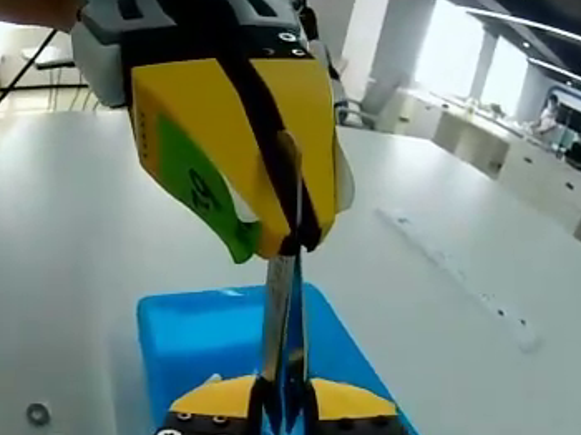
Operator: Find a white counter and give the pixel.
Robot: x=500, y=382
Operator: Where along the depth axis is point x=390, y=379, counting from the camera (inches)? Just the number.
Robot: 9.5
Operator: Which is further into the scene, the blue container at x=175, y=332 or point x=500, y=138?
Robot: point x=500, y=138
